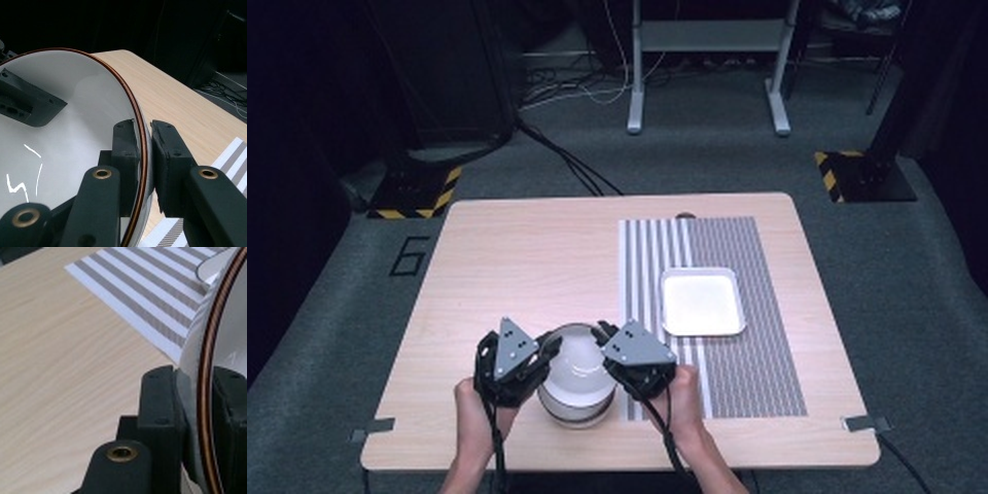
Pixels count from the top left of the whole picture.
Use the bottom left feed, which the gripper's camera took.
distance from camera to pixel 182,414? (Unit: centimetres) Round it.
I'd estimate 9 centimetres.
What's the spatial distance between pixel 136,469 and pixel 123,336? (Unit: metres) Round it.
It's about 0.31 metres.
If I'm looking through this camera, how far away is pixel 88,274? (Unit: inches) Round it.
18 inches or so.
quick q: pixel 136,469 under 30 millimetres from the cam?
Nope
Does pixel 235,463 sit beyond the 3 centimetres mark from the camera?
Yep
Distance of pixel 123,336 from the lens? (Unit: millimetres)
Its depth is about 367 millimetres.
